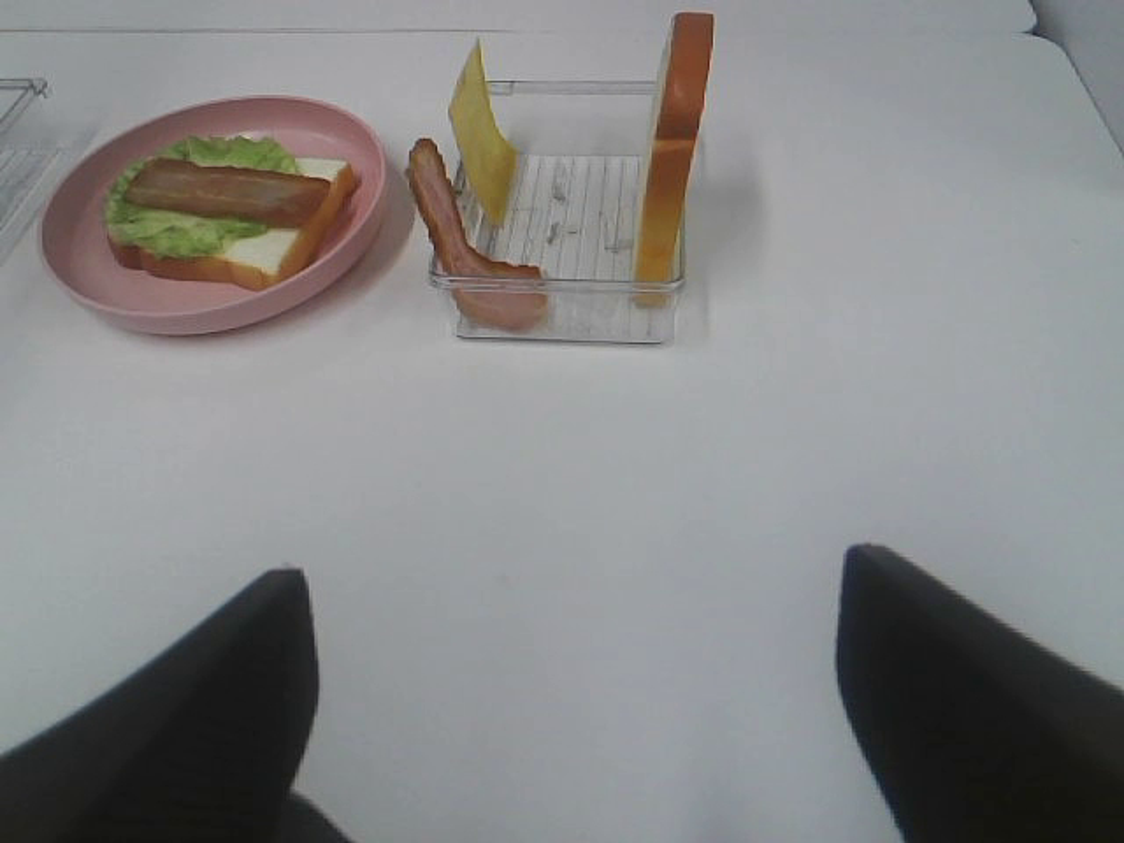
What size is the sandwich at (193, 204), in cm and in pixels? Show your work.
Physical size ≈ 13.5 cm
Edges: (109, 193), (330, 223)
Size in pixels = √((330 − 109)² + (223 − 193)²) = 223 px
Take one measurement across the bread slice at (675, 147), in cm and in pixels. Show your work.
Physical size ≈ 2.1 cm
Edges: (650, 143), (693, 150)
Size in pixels = √((693 − 650)² + (150 − 143)²) = 44 px
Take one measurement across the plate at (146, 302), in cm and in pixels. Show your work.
Physical size ≈ 19.9 cm
Edges: (50, 266), (385, 166)
Size in pixels = √((385 − 50)² + (266 − 166)²) = 350 px
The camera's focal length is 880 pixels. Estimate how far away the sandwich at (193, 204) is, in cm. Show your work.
Depth = focal length × physical size / size in pixels = 880 × 13.5 / 223 = 53.3 cm
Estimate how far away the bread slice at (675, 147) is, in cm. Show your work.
Depth = focal length × physical size / size in pixels = 880 × 2.1 / 44 = 42.0 cm
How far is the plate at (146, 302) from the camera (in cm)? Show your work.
Depth = focal length × physical size / size in pixels = 880 × 19.9 / 350 = 50.0 cm
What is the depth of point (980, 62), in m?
0.641
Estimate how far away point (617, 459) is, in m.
0.428
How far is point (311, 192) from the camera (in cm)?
52.4
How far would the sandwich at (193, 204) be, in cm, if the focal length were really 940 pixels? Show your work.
Depth = focal length × physical size / size in pixels = 940 × 13.5 / 223 = 56.9 cm
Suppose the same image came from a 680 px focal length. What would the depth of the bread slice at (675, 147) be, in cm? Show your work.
Depth = focal length × physical size / size in pixels = 680 × 2.1 / 44 = 32.5 cm
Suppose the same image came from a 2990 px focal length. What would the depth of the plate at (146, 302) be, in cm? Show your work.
Depth = focal length × physical size / size in pixels = 2990 × 19.9 / 350 = 170.0 cm
